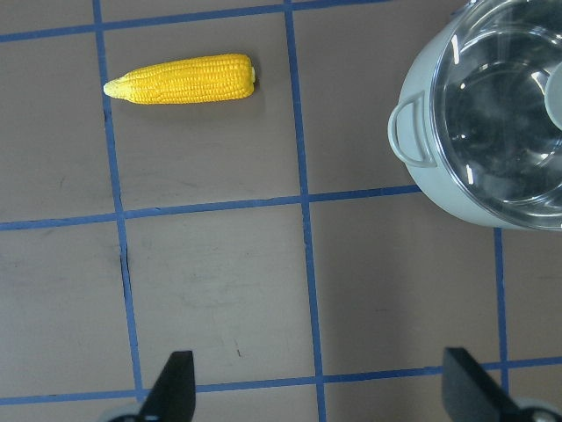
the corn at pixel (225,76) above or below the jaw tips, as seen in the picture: above
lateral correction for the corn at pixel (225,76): left
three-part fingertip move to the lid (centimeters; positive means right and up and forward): [22.5, 11.8, 30.5]
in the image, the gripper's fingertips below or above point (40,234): below
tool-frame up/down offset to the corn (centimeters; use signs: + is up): 18.0
